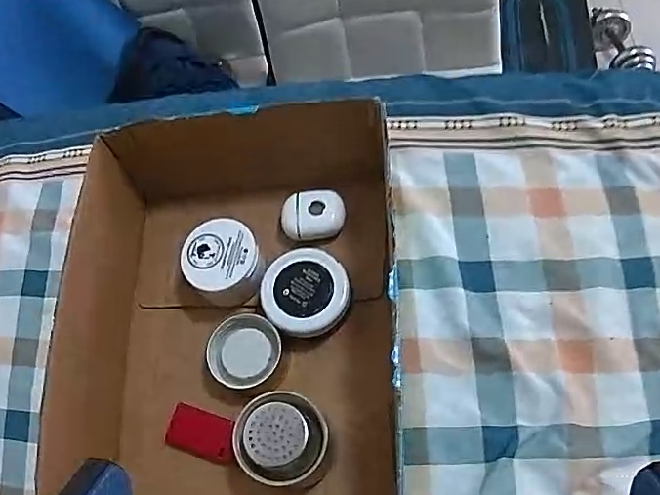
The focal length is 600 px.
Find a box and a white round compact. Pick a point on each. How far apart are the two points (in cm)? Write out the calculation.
Box: pixel (130, 331), depth ≈ 51.3 cm
White round compact: pixel (304, 292), depth ≈ 48.4 cm
Gap in the image plane ≈ 16.7 cm
Depth gap = 51.3 − 48.4 = 2.9 cm
Straight-line distance = √(gap in the image plane² + depth gap²) = √(16.7² + 2.9²) = 16.9 cm
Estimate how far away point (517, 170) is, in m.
0.54
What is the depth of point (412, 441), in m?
0.46
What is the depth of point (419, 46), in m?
0.96
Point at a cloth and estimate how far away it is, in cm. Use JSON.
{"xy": [624, 283], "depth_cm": 49.0}
